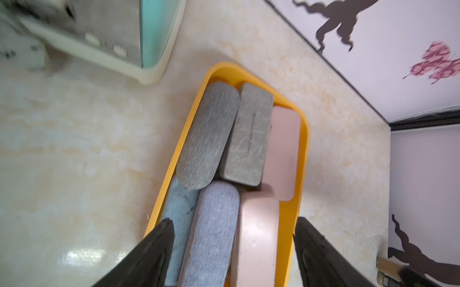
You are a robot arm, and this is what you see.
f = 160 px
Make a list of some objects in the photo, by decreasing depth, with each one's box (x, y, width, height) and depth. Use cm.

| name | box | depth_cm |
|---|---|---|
| pink box | [260, 106, 41, 95] | 29.0 |
| yellow plastic tray | [144, 62, 166, 225] | 27.2 |
| gray fabric case | [219, 83, 55, 103] | 25.3 |
| gray fabric case | [176, 82, 64, 108] | 22.1 |
| gray fabric case | [178, 181, 62, 106] | 20.5 |
| white and teal container | [18, 0, 168, 85] | 17.8 |

